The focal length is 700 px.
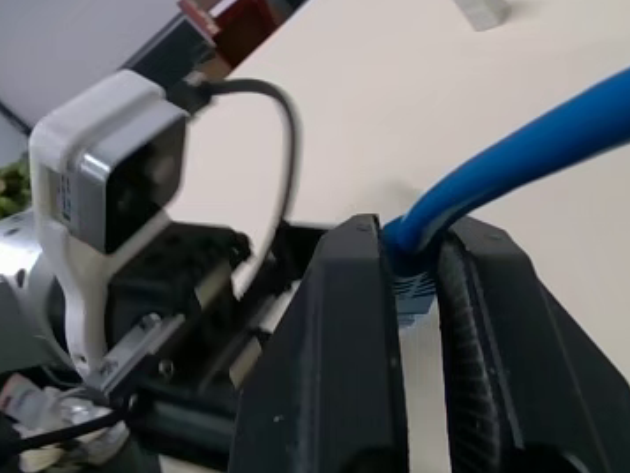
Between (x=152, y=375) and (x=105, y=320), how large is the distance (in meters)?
0.028

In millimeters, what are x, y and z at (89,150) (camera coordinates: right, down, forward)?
(-62, -24, 191)

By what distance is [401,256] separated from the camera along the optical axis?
0.090 meters

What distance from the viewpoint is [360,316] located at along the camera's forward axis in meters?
0.071

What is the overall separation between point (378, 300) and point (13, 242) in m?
0.229

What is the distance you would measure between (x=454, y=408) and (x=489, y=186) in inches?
0.93

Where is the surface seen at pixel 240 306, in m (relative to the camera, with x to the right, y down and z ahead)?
(-0.024, 0.023, 0.236)

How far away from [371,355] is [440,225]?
2.1cm

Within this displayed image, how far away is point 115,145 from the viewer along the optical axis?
0.637 ft

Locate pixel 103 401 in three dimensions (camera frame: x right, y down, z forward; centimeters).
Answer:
(-6.4, 4.9, 21.7)

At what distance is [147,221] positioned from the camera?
0.218 meters

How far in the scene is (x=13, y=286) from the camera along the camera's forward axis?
26.0cm

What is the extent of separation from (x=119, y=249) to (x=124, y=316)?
0.023m

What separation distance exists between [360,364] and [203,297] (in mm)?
159

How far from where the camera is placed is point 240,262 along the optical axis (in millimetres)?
240

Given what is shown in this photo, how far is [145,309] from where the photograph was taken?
0.220 m

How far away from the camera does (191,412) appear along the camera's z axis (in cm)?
20.1

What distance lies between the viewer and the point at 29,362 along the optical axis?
0.280 metres
